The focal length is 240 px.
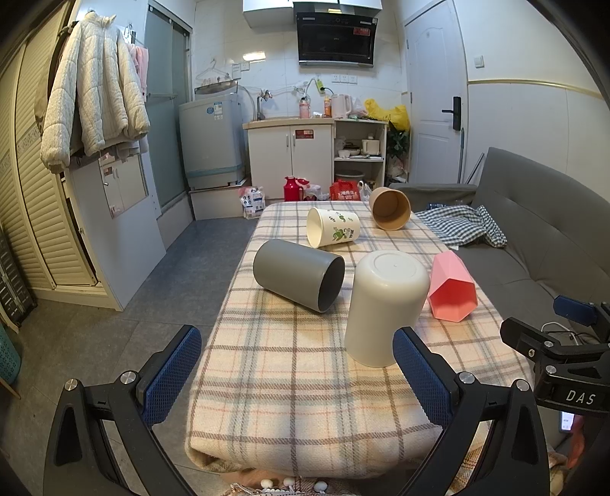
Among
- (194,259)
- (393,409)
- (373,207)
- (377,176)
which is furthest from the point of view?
(377,176)

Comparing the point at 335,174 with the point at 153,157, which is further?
the point at 335,174

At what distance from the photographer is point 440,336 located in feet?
0.76

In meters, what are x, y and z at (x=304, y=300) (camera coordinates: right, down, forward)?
(0.010, 0.045, 0.265)

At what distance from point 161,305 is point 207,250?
22.34 inches

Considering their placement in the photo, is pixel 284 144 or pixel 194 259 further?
pixel 284 144

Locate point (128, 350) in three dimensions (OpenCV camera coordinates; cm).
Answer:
(-73.6, 39.2, 78.1)

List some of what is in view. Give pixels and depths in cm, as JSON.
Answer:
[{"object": "cream cup", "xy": [385, 305], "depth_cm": 17.2}, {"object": "grey cup", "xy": [297, 279], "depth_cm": 26.2}, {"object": "white printed paper cup", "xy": [332, 227], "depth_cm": 38.8}, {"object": "plaid-covered table", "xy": [305, 366], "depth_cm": 21.9}, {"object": "brown paper cup", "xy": [391, 209], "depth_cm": 51.5}, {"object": "pink faceted cup", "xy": [452, 288], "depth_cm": 23.6}]

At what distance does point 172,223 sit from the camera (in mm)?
1654

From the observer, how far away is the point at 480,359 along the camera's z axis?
0.19m

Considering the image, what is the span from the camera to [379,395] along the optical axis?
18.2cm

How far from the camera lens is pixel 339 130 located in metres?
1.89

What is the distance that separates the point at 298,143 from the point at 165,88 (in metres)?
1.24

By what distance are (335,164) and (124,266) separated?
1.85m

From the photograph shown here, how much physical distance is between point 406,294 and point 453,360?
0.13 meters

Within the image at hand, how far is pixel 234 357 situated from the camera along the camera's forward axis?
0.754 ft

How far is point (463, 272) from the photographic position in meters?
0.24

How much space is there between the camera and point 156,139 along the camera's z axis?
1.33m
